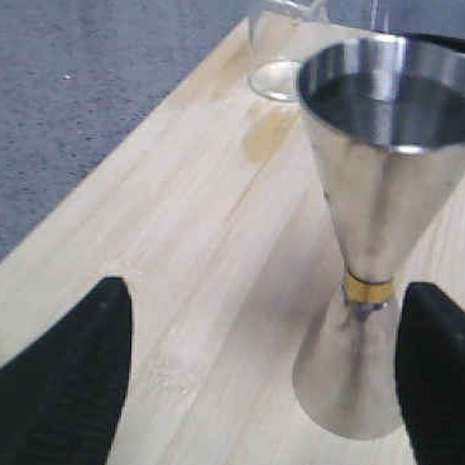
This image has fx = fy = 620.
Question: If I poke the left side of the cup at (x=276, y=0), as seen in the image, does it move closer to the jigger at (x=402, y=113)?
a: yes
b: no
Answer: a: yes

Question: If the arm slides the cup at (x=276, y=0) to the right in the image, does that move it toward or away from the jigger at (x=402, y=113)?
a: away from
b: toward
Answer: b: toward

